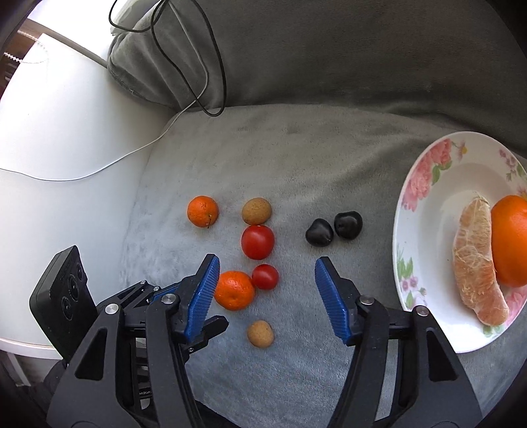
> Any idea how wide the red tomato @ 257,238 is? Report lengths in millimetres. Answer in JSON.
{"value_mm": 30}
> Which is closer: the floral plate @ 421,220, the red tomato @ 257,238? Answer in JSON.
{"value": "floral plate"}
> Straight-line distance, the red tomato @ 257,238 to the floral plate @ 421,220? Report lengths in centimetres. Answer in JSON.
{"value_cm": 14.2}
